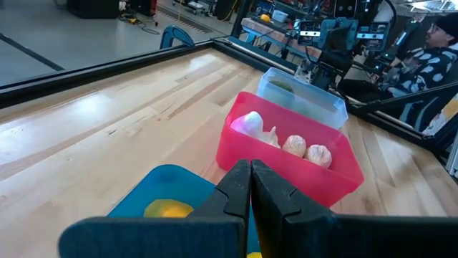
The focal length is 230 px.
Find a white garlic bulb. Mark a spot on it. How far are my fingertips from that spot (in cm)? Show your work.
Where the fingertips would meet: pixel (252, 171), depth ≈ 11.0 cm
White garlic bulb: pixel (317, 153), depth ≈ 35.2 cm
Forward = object depth - fingertip depth = 35.2 - 11.0 = 24.2 cm
Right of the fingertips ≈ 12.2 cm
Down from the fingertips ≈ 1.5 cm
Total distance = √(forward² + right² + down²) = √(24.2² + 12.2² + 1.5²) = 27.1 cm
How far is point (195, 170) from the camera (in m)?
0.292
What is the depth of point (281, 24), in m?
1.838
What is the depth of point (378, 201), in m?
0.371
